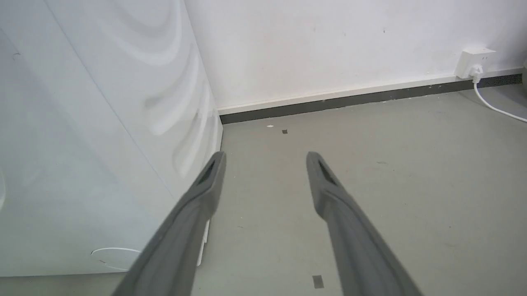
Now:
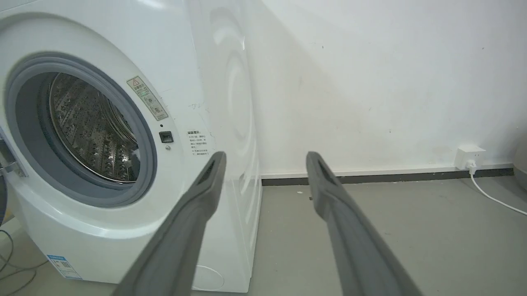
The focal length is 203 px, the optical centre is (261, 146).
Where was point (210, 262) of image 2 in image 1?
[128, 244]
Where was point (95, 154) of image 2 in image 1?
out of view
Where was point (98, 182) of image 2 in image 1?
out of view
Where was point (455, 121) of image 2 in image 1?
[466, 11]
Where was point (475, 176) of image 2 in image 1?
[478, 85]
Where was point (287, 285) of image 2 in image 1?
[257, 246]
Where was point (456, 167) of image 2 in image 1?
[457, 76]
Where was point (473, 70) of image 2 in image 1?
out of view
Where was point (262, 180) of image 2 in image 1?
[221, 116]
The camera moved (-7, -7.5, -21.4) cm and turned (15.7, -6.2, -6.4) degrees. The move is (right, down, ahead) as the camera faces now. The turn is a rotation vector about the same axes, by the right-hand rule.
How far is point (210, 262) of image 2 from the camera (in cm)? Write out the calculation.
Same point in image 1: (128, 244)
Lens distortion: small
Without the rotation = (128, 244) rotated by (-15.7, 6.2, 6.4) degrees = (123, 297)
Shift in x = 123 - 210 = -87 px
Pixels from centre = 123 - 261 = -138 px
Depth = (focal length * move right - pixels from centre * move ahead) / shift = (203 * (-7) - (-138) * (-21.4)) / (-87) = (-1421 - 2953.2) / (-87) = -4374.2 / (-87) = 50.3 cm
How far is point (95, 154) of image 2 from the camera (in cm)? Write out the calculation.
Same point in image 1: out of view, so can't triangulate
Estimated depth ≈ 64.0 cm
